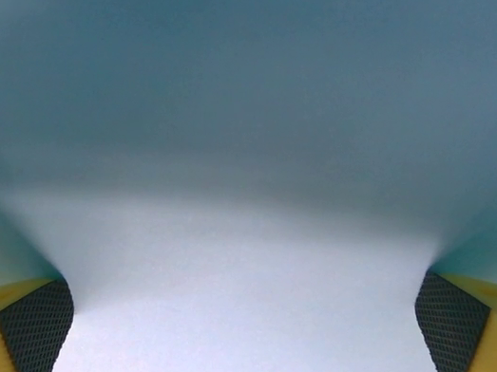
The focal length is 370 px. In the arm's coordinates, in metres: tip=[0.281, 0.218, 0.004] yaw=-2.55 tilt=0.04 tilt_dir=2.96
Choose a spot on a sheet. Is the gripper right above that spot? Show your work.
Sheet: at (234, 265)
Going straight down, the gripper lands at: (240, 291)
Offset right in the picture ≈ -0.002 m
Offset up in the picture ≈ 0.008 m
Picture right, in the arm's axes = (cos(yaw), sin(yaw)) = (cos(-2.55), sin(-2.55)) = (-0.830, -0.558)
Picture up, in the arm's axes = (-sin(yaw), cos(yaw)) = (0.558, -0.830)
Move = offset right × picture right + offset up × picture up = -0.002 × (-0.830, -0.558) + 0.008 × (0.558, -0.830) = (0.006, -0.006) m
Target = tip + move = (0.281, 0.218) + (0.006, -0.006) = (0.287, 0.212) m
Distance to move = √(0.006² + (-0.006)²) = 0.008 m
Lined up (within 0.02 m)? 0.008 < 0.02, so yes
